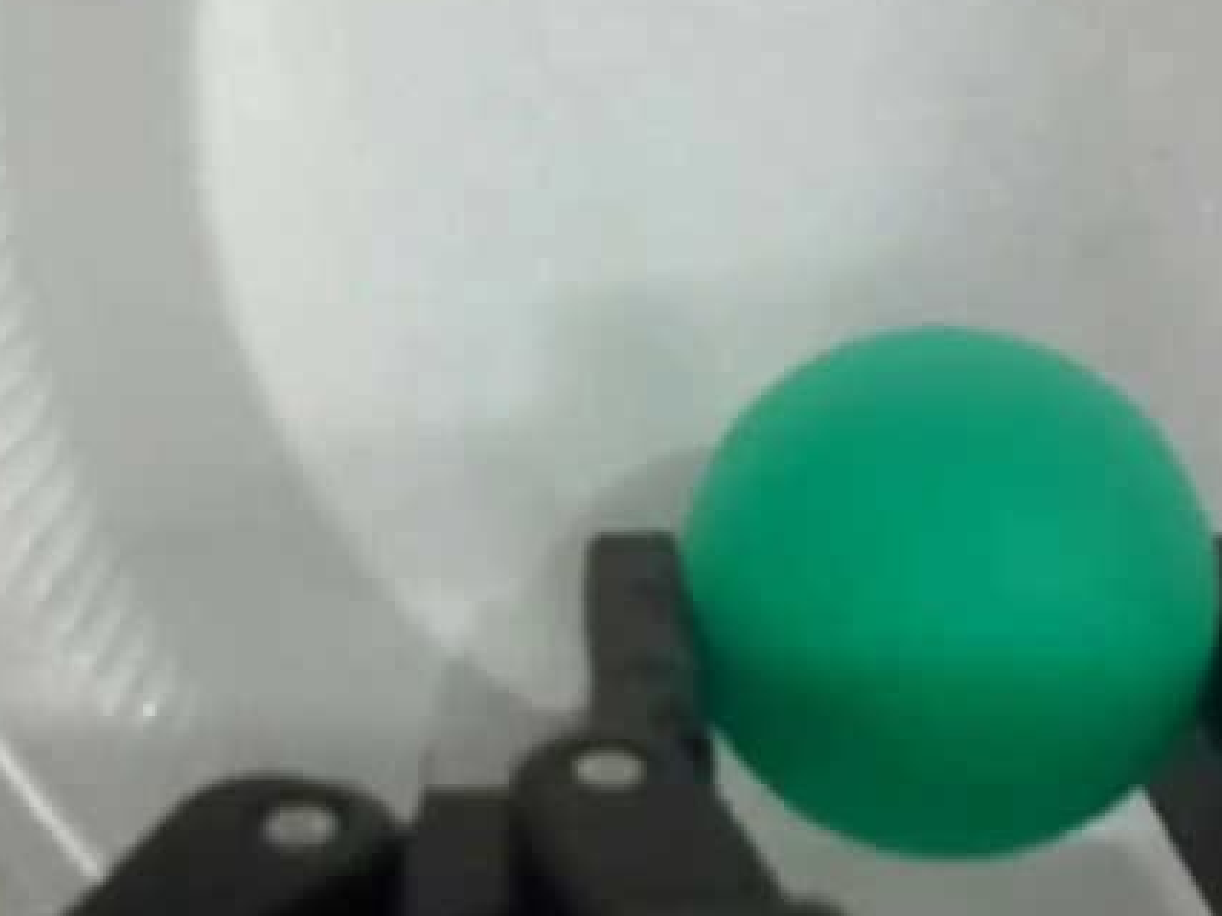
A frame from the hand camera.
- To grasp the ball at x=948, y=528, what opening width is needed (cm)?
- Around 3.7cm.
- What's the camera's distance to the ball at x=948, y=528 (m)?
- Around 0.145m.
